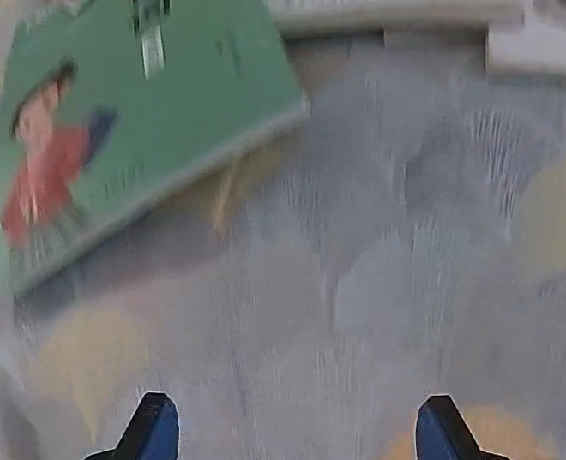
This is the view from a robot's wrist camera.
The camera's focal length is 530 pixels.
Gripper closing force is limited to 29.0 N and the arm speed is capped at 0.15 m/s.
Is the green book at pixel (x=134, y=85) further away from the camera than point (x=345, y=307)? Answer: yep
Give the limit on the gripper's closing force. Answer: 29.0 N
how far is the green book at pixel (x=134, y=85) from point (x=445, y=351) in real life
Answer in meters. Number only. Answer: 0.161
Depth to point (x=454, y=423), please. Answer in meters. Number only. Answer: 0.099
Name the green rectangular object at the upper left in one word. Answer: Book
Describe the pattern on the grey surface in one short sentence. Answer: It has soft, rounded patches in grey, yellow and orange.
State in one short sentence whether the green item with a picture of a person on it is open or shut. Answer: It is shut.
